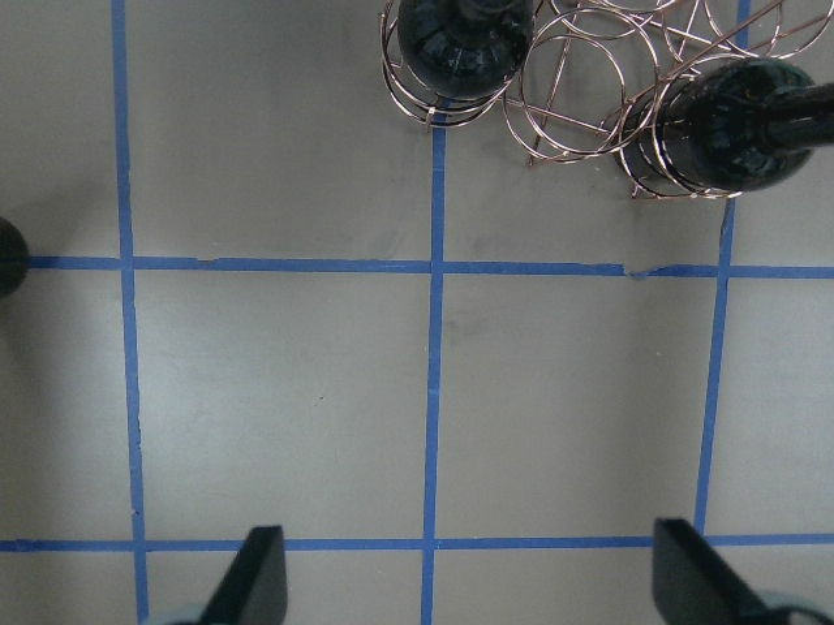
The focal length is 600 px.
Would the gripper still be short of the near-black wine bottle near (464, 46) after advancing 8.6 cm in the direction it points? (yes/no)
yes
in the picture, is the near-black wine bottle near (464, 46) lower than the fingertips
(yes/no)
no
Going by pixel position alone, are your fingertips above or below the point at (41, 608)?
above
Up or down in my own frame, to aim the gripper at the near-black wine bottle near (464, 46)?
up
